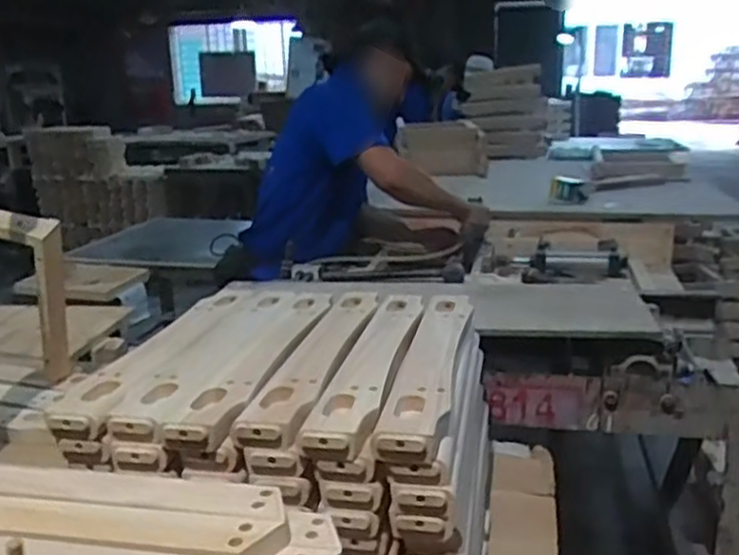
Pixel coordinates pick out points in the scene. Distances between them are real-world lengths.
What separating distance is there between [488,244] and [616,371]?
979 mm

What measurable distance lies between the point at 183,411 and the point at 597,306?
95.8 centimetres

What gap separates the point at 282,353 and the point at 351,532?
0.285 m

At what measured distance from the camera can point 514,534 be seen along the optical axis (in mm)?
1136

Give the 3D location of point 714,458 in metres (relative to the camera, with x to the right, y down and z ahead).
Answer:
(1.013, 0.531, 2.107)

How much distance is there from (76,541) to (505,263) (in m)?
1.837

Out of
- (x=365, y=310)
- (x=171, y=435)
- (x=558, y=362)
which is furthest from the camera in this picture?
(x=558, y=362)

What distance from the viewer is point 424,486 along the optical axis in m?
0.722

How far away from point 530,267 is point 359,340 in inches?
49.21

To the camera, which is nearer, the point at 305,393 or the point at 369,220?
the point at 305,393

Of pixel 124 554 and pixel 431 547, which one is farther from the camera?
pixel 431 547

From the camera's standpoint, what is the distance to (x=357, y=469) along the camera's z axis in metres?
0.732

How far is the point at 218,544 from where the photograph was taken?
49.7cm

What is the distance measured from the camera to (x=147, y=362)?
3.058 ft

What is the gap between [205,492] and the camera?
0.560 meters

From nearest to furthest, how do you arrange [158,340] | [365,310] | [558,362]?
[158,340] → [365,310] → [558,362]

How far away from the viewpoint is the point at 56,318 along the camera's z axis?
1.362 metres

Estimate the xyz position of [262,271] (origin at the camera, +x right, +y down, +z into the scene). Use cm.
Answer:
(-28.8, -1.7, 193.5)

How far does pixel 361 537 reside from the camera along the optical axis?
0.752 metres

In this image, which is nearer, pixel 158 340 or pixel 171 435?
pixel 171 435

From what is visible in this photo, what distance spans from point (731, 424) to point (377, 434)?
85.3 centimetres

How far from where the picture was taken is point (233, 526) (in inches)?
20.31

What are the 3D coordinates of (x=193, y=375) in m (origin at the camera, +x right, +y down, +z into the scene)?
(-0.217, 0.121, 0.884)
